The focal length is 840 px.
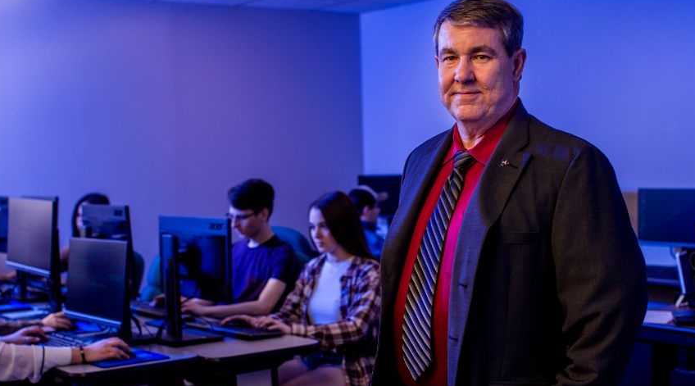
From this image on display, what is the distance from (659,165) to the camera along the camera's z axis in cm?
601

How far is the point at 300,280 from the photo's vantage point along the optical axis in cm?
388

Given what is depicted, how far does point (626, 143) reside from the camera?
6.17m

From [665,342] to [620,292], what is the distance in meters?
2.26

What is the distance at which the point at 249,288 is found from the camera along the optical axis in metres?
4.12

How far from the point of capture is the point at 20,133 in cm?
632

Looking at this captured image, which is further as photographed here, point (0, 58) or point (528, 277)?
point (0, 58)

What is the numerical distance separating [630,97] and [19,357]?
472 cm

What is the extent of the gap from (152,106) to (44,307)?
2756 millimetres

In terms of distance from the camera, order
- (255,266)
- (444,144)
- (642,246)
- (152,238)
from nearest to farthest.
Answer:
(444,144) < (255,266) < (642,246) < (152,238)

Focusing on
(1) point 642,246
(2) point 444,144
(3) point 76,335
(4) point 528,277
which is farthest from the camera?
(1) point 642,246

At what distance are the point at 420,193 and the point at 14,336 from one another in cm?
221

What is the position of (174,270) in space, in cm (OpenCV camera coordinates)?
(-69, 31, 333)

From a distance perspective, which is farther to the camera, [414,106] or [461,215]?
[414,106]

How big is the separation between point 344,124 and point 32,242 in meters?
4.15

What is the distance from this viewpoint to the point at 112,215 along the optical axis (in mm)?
4191

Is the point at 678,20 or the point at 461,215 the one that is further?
the point at 678,20

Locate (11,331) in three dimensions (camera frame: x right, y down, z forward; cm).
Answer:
(-149, 62, 372)

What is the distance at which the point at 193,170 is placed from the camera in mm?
7055

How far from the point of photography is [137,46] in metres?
6.77

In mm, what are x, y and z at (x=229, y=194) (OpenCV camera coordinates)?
(-597, 8, 4254)

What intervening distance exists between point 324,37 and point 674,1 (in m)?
3.20

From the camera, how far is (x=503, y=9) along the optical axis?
5.22 feet
